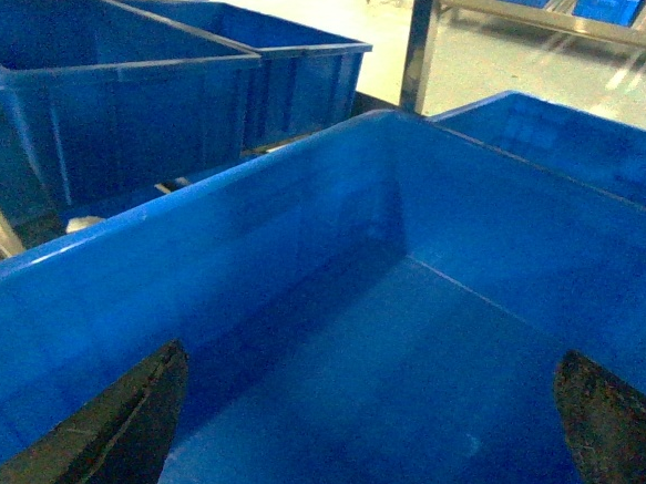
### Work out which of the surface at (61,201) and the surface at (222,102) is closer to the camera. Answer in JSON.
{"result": "surface at (61,201)"}

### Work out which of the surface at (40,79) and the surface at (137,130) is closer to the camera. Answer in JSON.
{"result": "surface at (40,79)"}

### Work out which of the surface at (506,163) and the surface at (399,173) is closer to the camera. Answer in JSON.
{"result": "surface at (506,163)"}

